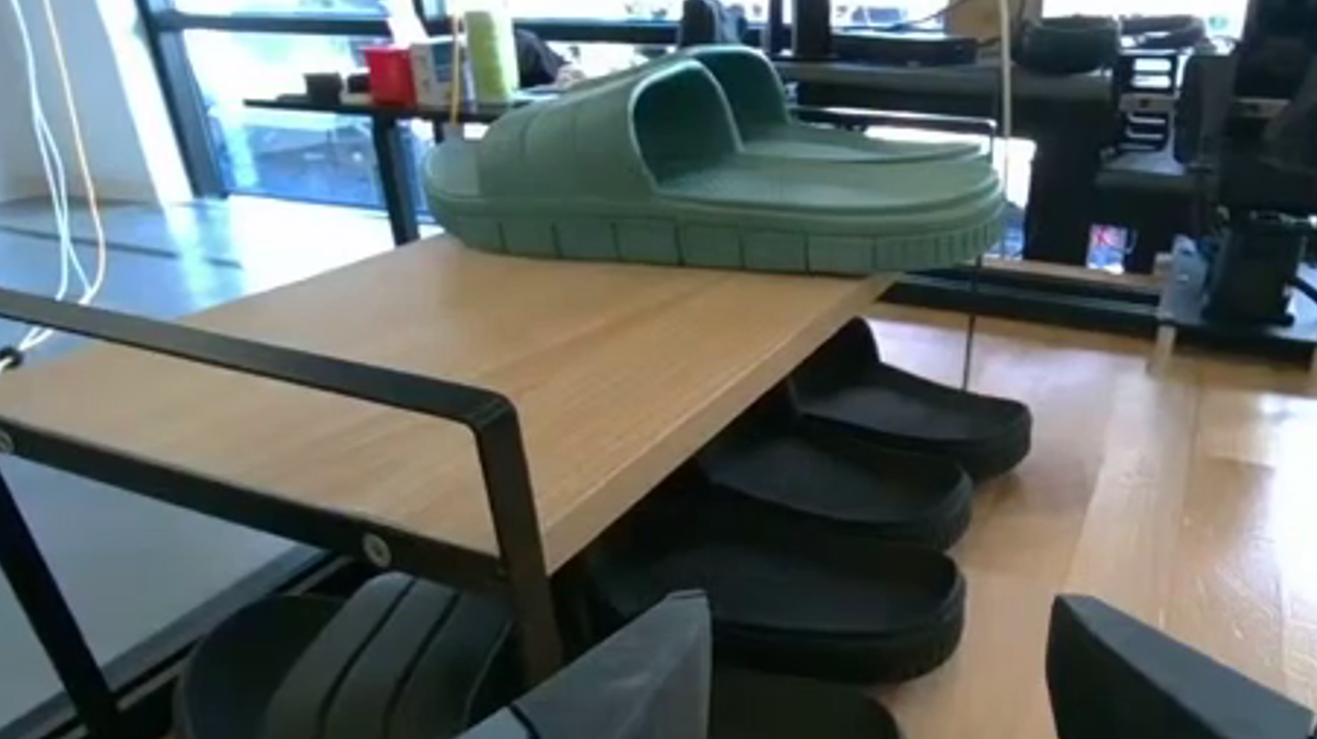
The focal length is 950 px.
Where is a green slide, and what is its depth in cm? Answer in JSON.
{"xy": [611, 173], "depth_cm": 36.3}
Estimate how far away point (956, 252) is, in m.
0.36
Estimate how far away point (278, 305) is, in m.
0.34
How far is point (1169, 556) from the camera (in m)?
0.45
